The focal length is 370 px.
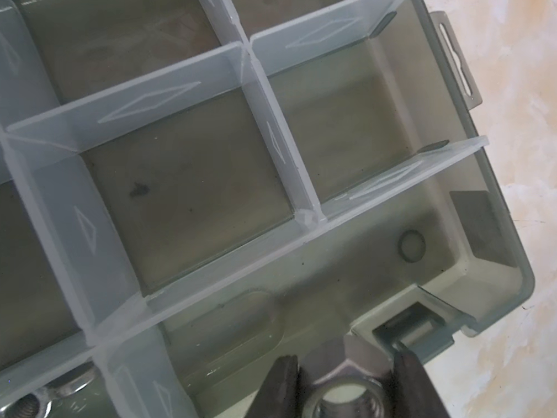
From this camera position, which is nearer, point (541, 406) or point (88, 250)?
point (88, 250)

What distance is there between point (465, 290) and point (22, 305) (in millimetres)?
185

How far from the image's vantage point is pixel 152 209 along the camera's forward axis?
172 millimetres

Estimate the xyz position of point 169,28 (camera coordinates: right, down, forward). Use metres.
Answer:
(-0.047, -0.076, 0.169)

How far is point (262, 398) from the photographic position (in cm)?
8.1

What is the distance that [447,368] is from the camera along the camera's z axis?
19.2 cm

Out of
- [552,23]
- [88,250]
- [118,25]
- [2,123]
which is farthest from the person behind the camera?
[552,23]

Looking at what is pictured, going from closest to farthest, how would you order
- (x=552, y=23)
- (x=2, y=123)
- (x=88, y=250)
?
(x=2, y=123), (x=88, y=250), (x=552, y=23)

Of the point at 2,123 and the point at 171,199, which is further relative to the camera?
the point at 171,199

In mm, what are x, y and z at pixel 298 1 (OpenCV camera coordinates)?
(10, -96, 175)

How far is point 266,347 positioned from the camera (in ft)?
0.588

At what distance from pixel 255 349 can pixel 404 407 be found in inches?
4.29

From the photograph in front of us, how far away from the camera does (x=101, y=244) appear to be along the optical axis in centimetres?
14.8

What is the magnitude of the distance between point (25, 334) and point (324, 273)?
0.120 metres

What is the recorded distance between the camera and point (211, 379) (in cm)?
17.7

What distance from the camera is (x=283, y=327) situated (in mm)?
180

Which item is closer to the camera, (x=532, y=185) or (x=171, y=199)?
(x=171, y=199)

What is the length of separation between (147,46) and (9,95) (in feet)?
0.199

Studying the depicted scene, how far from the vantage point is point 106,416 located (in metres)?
0.173

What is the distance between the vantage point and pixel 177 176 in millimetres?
173

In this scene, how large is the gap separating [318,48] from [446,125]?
0.066 m

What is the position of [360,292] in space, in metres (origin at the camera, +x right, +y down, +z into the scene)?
(0.042, 0.038, 0.183)

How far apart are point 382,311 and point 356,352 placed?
0.297ft
